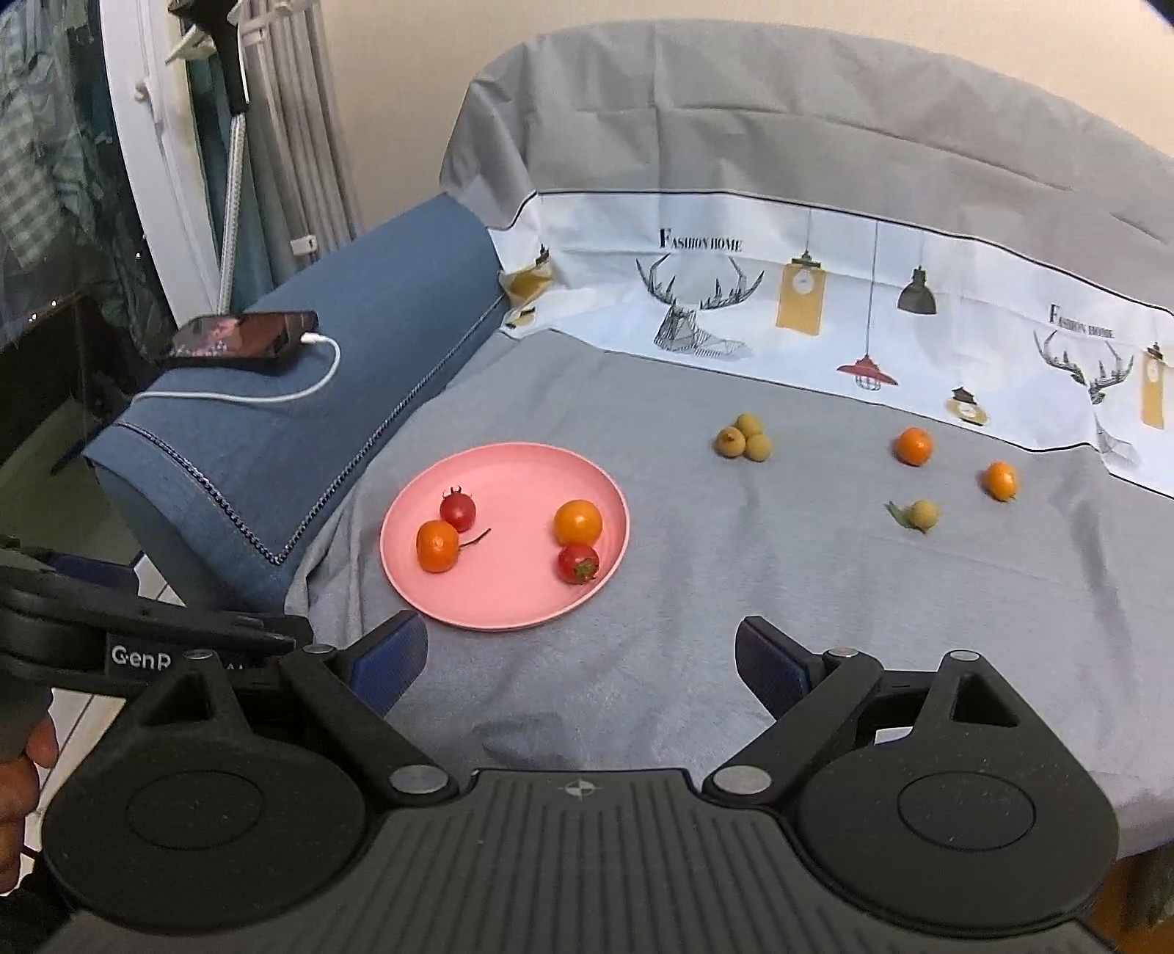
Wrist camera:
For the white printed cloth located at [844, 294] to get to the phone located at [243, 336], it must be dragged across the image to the left.
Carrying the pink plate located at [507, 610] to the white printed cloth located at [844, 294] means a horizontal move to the right in the frame.
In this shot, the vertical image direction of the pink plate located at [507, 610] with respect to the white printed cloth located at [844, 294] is down.
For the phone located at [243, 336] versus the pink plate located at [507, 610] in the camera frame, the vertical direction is up.
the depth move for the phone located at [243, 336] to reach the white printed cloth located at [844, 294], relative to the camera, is farther
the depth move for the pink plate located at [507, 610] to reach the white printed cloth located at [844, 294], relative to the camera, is farther
